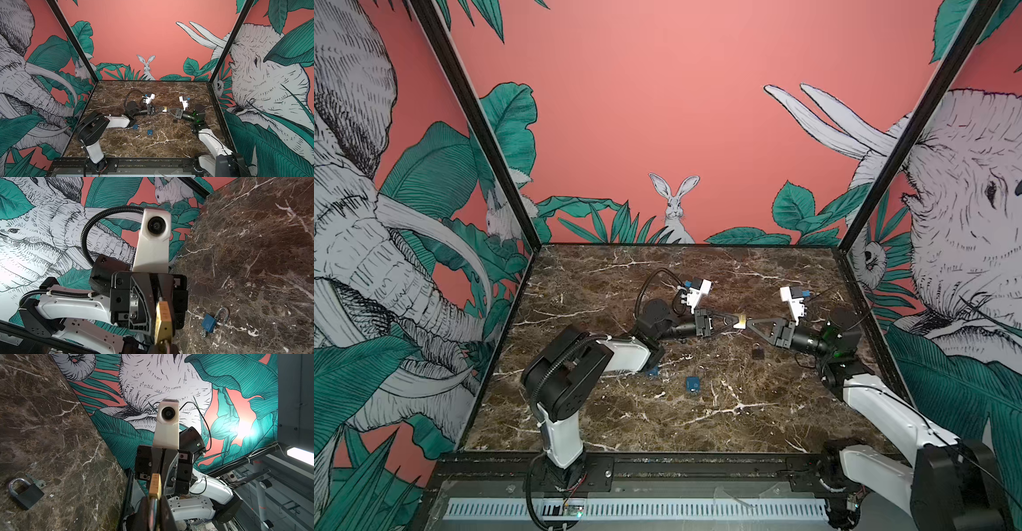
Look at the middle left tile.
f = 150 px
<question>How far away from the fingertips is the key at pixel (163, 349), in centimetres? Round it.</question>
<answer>about 1 cm</answer>
